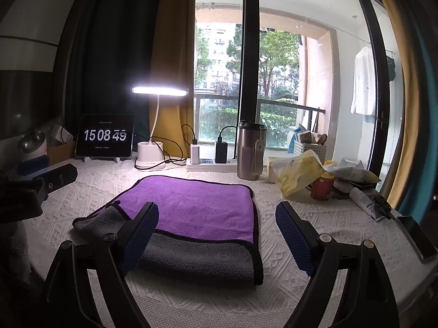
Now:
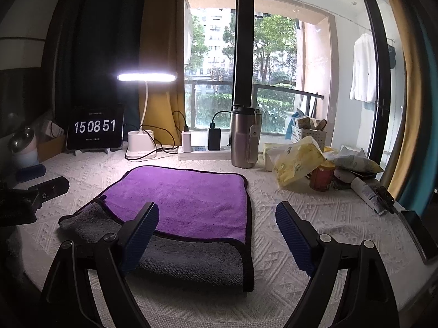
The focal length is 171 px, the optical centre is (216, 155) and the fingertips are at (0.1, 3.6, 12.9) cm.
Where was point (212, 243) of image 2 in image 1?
[223, 243]
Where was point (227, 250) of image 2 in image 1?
[237, 250]
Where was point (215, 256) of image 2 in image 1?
[227, 254]
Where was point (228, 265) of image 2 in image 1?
[239, 261]
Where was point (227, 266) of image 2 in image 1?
[238, 263]
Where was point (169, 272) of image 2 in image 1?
[187, 268]
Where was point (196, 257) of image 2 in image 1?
[210, 256]
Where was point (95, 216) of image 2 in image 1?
[112, 218]
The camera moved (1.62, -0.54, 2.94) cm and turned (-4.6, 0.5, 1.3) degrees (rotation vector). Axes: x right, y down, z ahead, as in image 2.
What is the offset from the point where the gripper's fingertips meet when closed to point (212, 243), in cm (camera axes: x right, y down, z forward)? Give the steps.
Match in image 1: (223, 243)
Lens distortion: too large to triangulate
Depth by eye ~ 19.5 cm
Right of the camera ~ -0.5 cm
Down from the camera ~ 11.0 cm
Offset = (right, down, depth) - fingertips = (-0.5, 11.0, 19.5) - (0.1, 3.6, 12.9) = (-0.6, 7.4, 6.6) cm
Between the fingers? no
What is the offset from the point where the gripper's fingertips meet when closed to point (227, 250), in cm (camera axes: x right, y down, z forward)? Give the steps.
Match in image 1: (237, 250)
Lens distortion: large, but it mostly cancels out here
Corrected for the turn = (237, 250) rotated by (4.6, -0.5, -1.3) degrees = (237, 232)
Shift in y = 232 - 250 = -18 px
Pixels from centre = 232 - 155 = 77 px
Depth = (focal length * move down - pixels from centre * move ahead) / shift = (171 * (-0.54) - 77 * 2.94) / (-18) = (-92.34 - 226.38) / (-18) = -318.72 / (-18) = 17.7 cm
Right of the camera ~ 1.3 cm
Down from the camera ~ 11.1 cm
Offset = (right, down, depth) - fingertips = (1.3, 11.1, 17.7) - (0.1, 3.6, 12.9) = (1.2, 7.5, 4.8) cm
Between the fingers? no
